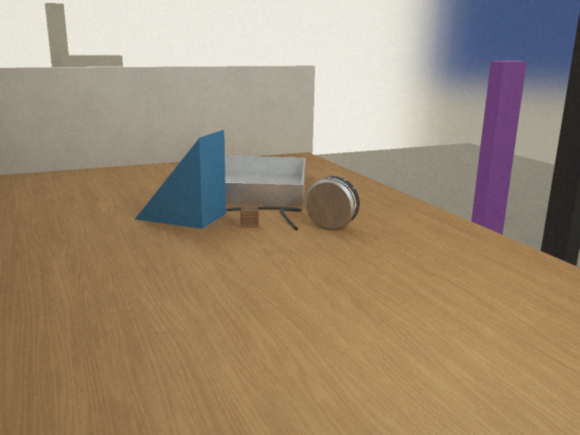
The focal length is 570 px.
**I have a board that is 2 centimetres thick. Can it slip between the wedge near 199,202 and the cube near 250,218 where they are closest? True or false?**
True.

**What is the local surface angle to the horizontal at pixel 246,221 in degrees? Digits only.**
90

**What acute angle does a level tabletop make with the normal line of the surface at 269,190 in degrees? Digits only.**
0

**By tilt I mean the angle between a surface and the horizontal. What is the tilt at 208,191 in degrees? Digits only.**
90

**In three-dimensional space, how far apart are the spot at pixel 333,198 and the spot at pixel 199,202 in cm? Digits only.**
21

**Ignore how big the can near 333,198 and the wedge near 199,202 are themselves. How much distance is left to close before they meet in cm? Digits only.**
15

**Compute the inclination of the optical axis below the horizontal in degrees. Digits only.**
18

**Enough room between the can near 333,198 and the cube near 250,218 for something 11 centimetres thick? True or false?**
False.

